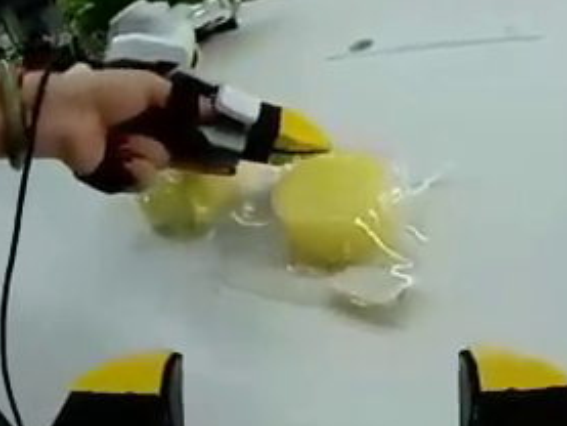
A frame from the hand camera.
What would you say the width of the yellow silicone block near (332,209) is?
2.8 inches
